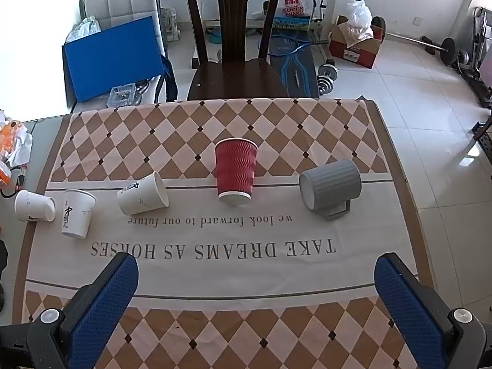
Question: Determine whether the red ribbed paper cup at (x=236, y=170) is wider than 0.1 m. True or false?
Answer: False.

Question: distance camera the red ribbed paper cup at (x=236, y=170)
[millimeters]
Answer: Approximately 524 mm.

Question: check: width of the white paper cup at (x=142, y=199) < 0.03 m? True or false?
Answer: False.

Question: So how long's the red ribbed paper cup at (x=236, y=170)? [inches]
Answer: My estimate is 5.1 in.

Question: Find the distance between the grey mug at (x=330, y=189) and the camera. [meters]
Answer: Estimated at 0.507 m.

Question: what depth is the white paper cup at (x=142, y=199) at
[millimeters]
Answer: That's 499 mm.

